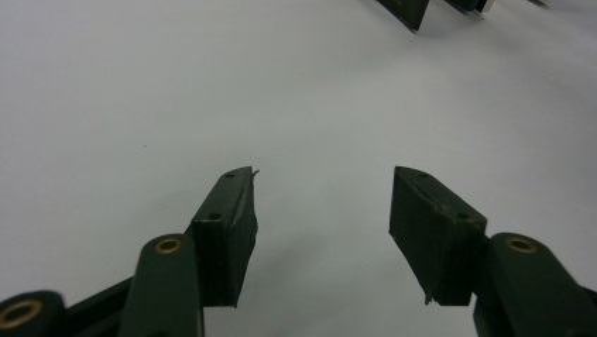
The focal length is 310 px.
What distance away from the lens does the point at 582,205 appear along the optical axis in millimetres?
169

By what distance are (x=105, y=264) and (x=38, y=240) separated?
28 mm

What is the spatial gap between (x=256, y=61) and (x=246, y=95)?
1.35 inches

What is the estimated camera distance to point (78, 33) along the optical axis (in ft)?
0.619

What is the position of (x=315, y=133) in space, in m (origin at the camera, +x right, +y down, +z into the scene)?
(0.009, -0.019, 0.167)

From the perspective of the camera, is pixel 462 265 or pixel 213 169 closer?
pixel 462 265

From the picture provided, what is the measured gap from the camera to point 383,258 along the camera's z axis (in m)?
0.132

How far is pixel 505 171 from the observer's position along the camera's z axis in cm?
17.5

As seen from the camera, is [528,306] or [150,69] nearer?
[528,306]

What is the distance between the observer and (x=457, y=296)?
72 mm

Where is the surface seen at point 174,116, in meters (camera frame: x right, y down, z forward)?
(-0.065, -0.027, 0.160)

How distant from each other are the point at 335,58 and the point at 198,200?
0.462 feet

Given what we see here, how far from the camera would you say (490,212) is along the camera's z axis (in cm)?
15.6

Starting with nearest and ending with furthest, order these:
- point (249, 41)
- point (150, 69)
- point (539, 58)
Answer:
point (150, 69) → point (249, 41) → point (539, 58)

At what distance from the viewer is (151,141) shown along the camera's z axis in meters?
0.148

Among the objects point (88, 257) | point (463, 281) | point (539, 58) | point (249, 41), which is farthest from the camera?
point (539, 58)

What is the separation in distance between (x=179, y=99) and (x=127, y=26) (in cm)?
8.0

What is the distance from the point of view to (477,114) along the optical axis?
20.2 cm

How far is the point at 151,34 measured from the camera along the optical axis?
19.9 cm

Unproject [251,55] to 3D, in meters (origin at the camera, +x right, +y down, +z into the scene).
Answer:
(-0.030, -0.074, 0.201)

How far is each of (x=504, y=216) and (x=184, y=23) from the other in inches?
9.08

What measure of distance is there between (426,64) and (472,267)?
199mm

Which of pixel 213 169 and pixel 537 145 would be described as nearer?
pixel 213 169
